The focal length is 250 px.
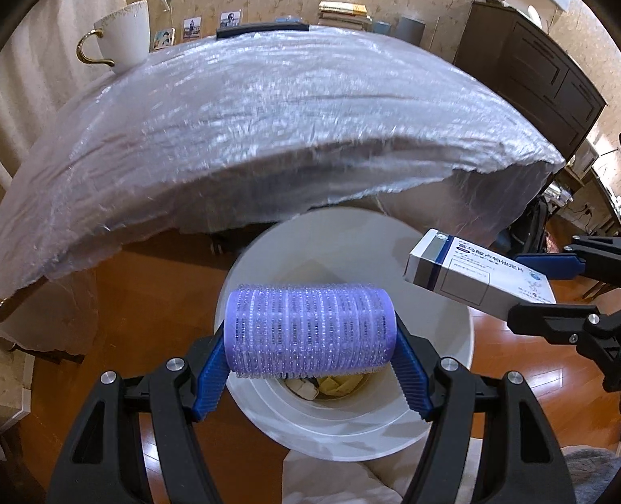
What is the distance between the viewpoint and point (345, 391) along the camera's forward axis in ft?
1.184

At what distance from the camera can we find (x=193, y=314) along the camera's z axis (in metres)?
0.906

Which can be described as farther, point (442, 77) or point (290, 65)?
point (442, 77)

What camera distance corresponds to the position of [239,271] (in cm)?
27.6

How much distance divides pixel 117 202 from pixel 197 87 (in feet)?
0.400

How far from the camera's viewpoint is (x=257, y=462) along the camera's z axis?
0.610 m

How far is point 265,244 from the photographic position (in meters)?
0.297

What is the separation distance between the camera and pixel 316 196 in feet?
0.404

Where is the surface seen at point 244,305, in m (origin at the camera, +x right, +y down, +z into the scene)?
(-0.027, 0.022, 0.097)

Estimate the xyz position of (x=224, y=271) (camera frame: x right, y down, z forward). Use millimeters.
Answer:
(-365, 80, 1008)

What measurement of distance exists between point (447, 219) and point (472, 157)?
41.6 cm

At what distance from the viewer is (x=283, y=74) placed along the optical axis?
0.159 meters

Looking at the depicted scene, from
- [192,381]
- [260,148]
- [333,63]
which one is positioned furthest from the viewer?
[333,63]

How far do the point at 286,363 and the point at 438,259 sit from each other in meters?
0.095

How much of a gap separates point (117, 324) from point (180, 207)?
3.805ft

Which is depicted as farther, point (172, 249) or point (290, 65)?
point (172, 249)

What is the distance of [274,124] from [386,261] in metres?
0.246

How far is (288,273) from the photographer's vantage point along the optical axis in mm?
331

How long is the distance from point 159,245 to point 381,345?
48.05 inches

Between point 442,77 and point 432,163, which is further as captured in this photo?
point 442,77

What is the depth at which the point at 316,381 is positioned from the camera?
15.00 inches

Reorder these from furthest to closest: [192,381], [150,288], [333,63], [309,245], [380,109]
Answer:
[150,288] > [309,245] > [333,63] > [380,109] > [192,381]

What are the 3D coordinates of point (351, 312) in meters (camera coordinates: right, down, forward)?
(0.017, 0.024, 0.096)
